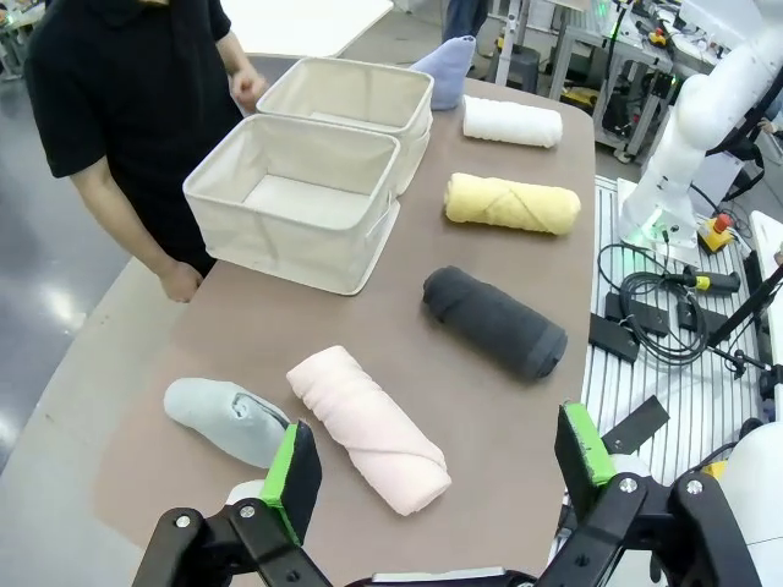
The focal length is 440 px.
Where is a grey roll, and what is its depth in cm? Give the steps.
Pixel: (509, 330)
Endpoints: (427, 280), (557, 363)
Size in pixels = sqrt((557 - 427)**2 + (363 - 280)**2) = 154 px
Physical size ~ 20.9 cm
Distance from the camera = focal length * physical size / size in pixels = 440 * 20.9 / 154 = 59.7 cm
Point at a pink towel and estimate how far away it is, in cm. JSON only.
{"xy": [389, 451], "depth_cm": 45.8}
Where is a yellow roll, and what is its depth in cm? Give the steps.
Pixel: (542, 208)
Endpoints: (510, 226), (515, 182)
Size in pixels = sqrt((515 - 510)**2 + (226 - 182)**2) = 44 px
Physical size ~ 7.4 cm
Distance from the camera = focal length * physical size / size in pixels = 440 * 7.4 / 44 = 74.0 cm
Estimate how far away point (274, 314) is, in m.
0.63
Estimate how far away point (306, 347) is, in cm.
60.6
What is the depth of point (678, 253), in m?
0.89
